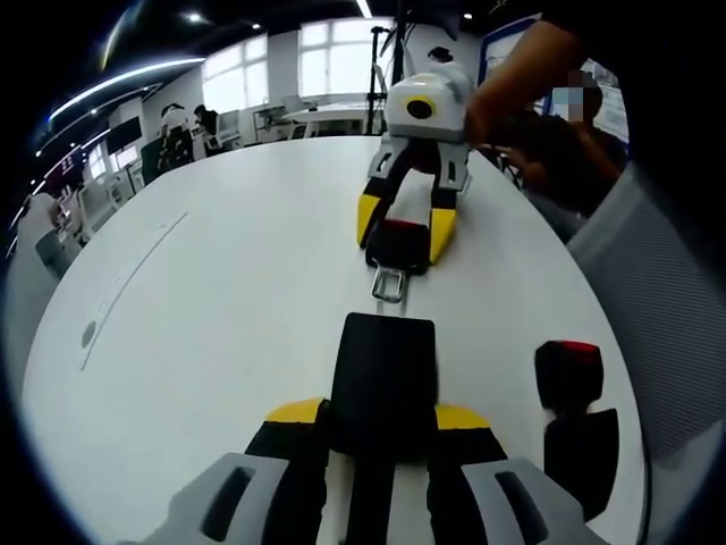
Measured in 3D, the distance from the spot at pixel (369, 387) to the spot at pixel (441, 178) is 18.8 centimeters.
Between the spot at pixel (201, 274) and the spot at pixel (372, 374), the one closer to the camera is the spot at pixel (372, 374).
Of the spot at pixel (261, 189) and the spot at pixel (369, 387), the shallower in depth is the spot at pixel (369, 387).
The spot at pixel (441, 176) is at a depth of 19.9 centimeters.
